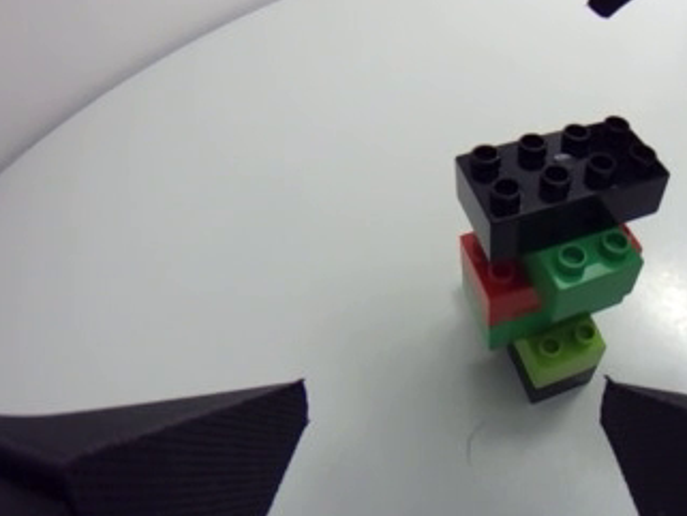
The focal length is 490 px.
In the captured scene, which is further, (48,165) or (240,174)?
(48,165)

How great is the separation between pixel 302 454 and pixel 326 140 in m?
0.225

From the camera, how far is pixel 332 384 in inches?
9.35

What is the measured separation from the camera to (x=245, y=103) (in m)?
0.418

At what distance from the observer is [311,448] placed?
220 mm

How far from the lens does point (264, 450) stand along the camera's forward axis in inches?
3.63

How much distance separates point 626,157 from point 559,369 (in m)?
0.090

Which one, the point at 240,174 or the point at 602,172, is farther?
the point at 240,174

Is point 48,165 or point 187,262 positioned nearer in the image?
point 187,262

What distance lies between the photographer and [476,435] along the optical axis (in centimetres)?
20.4

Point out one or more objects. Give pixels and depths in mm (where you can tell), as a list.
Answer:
- red brick (491, 277)
- green brick (585, 268): 132 mm
- lime brick (563, 347): 177 mm

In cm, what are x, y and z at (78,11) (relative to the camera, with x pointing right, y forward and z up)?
(-33.3, 46.4, 28.4)

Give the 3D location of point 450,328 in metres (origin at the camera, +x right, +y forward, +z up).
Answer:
(0.054, 0.240, -0.036)

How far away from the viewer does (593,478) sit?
176 millimetres

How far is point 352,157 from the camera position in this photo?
1.105 ft

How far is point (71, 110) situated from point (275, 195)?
39.8 centimetres

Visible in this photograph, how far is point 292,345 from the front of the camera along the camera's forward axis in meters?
0.257

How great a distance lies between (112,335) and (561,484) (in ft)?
0.903
